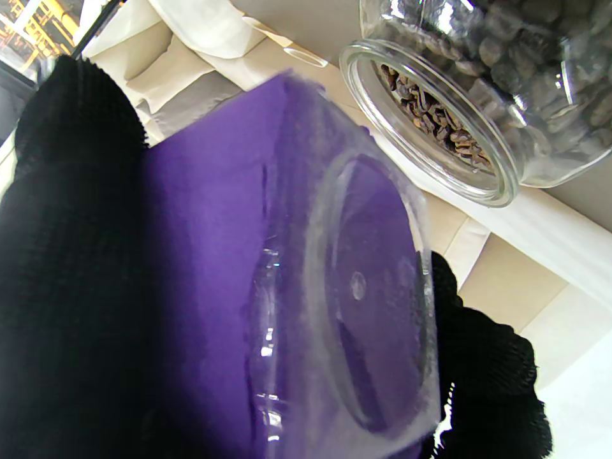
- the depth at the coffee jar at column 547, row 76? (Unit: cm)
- around 11.2cm
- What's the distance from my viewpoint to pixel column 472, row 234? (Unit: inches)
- around 17.2in
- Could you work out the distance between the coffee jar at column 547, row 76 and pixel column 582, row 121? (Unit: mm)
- around 21mm
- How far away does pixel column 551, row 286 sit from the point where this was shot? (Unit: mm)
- around 386mm
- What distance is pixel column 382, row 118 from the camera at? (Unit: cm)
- around 19.7cm
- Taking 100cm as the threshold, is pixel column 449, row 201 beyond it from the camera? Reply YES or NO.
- NO
